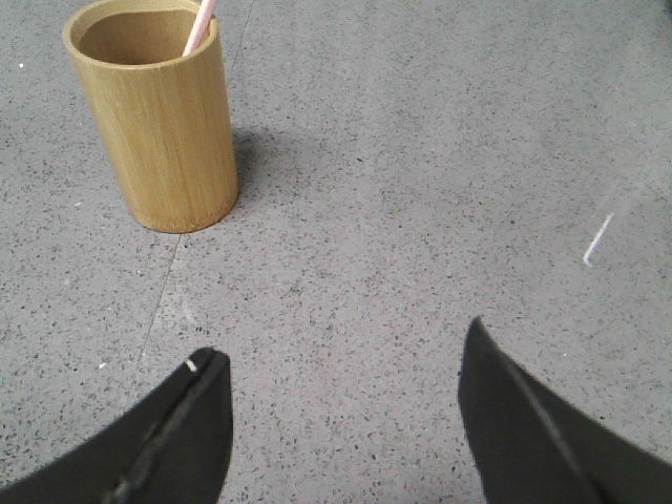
For this image, determine the depth of point [596, 384]. A rough figure will do. about 30 cm
For this image, determine the depth of point [476, 195]. A rough figure will do. about 40 cm
For this image, determine the depth of point [146, 276]. A rough figure will do. about 34 cm
For this image, determine the depth of point [433, 437]. A rough figure will do. about 28 cm
For this image, determine the depth of point [534, 356]. A rough figure will do. about 31 cm
For this image, determine the depth of point [420, 259]. A rough figure will do. about 36 cm
